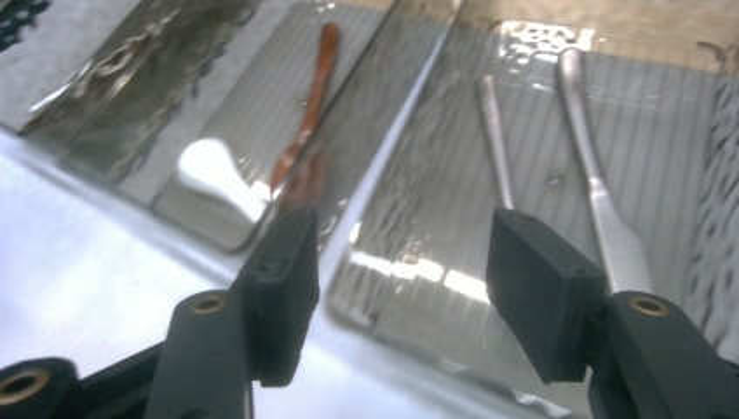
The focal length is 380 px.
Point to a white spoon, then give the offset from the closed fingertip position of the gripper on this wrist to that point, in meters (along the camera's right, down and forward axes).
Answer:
[216,180], offset (-0.117, -0.030, 0.157)

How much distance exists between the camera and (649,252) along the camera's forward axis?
20.6cm

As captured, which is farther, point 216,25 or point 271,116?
point 216,25

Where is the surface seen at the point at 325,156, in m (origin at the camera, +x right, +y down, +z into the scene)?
(-0.023, -0.030, 0.206)

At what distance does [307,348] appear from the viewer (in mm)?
225

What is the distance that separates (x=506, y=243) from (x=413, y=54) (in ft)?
0.678

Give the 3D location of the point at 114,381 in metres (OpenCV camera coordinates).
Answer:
(-0.041, 0.027, 0.060)

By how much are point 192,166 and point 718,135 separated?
1.092 feet

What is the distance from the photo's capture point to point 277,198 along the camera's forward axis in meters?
0.182

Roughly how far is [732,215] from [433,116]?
0.149 metres

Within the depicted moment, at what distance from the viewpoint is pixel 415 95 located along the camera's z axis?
0.923 feet

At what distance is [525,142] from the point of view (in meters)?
0.247

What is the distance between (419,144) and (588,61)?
15.4 centimetres

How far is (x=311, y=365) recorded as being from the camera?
0.221m

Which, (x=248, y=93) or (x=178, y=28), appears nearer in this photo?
(x=248, y=93)

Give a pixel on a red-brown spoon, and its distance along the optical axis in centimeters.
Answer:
(314, 95), 28.7 centimeters

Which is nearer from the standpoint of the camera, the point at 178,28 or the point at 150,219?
the point at 150,219

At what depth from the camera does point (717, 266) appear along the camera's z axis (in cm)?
17.6

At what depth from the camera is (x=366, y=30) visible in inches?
12.42
